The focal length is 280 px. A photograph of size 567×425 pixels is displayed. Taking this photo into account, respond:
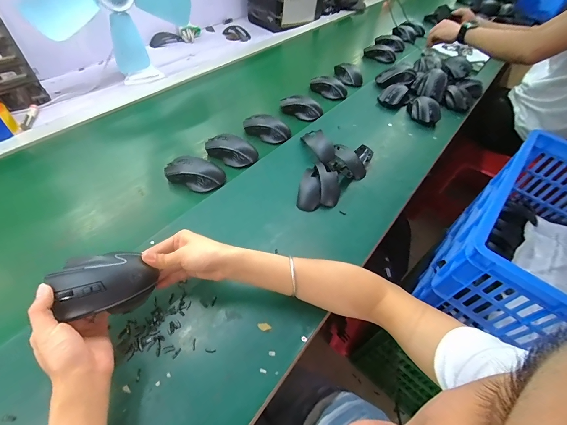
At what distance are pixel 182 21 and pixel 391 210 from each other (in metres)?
0.744

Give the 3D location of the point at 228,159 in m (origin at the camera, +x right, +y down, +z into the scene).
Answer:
(-0.119, -0.114, 0.600)

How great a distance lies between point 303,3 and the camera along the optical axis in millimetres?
1194

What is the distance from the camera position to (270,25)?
1.172 m

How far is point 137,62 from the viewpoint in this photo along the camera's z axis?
74.4 centimetres

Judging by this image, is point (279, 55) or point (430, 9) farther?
point (430, 9)

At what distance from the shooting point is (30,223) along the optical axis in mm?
723

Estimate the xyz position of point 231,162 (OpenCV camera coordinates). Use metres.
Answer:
(-0.113, -0.109, 0.601)

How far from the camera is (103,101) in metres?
0.733

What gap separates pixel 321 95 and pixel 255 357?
0.771 metres

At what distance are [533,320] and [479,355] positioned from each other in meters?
0.302

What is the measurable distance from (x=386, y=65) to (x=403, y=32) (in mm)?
370

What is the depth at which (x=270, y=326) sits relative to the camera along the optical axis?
0.390m

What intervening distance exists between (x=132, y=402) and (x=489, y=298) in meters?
0.552

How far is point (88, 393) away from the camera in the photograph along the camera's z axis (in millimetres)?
276

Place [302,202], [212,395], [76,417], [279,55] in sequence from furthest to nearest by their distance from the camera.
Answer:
[279,55]
[302,202]
[212,395]
[76,417]

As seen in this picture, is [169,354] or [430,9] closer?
[169,354]

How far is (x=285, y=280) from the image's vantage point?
0.370 meters

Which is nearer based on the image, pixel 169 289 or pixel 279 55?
pixel 169 289

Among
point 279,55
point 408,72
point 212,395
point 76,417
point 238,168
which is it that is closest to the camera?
point 76,417

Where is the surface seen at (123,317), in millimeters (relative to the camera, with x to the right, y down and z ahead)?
(-223, 146, 387)

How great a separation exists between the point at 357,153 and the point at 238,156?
26.6 centimetres

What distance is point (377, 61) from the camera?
3.550ft
